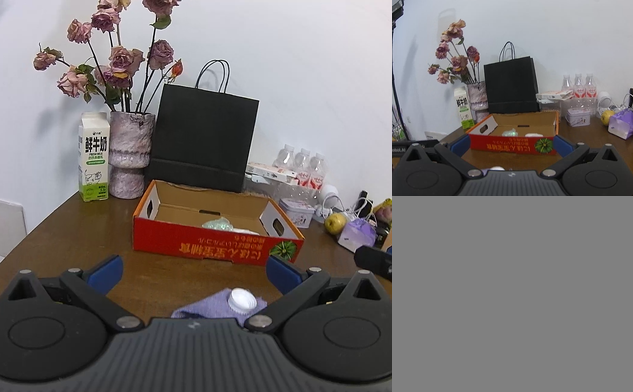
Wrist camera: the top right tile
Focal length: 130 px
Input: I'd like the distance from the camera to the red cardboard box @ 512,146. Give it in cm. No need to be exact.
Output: About 39 centimeters
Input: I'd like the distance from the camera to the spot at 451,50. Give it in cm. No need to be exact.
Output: About 80 centimeters
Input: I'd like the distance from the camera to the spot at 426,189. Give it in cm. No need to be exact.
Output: About 3 centimeters
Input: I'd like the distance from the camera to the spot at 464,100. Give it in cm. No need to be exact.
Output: About 67 centimeters
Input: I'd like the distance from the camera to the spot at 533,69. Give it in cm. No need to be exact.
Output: About 59 centimeters
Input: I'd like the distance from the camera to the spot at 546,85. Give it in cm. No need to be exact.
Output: About 66 centimeters
